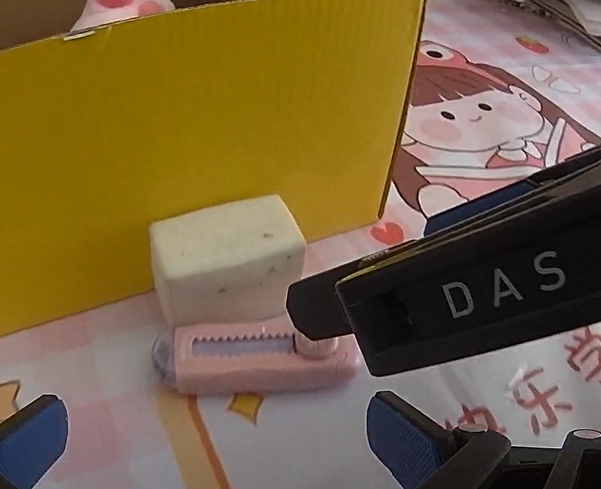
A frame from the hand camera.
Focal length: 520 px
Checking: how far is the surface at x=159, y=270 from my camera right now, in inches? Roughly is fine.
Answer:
7 in
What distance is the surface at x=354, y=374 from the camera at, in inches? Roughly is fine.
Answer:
8 in
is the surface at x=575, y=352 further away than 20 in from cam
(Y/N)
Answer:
N
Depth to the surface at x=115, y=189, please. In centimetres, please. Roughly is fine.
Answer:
17 cm
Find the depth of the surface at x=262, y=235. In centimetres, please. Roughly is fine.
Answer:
19 cm
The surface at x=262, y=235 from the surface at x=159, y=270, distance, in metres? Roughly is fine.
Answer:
0.04 m
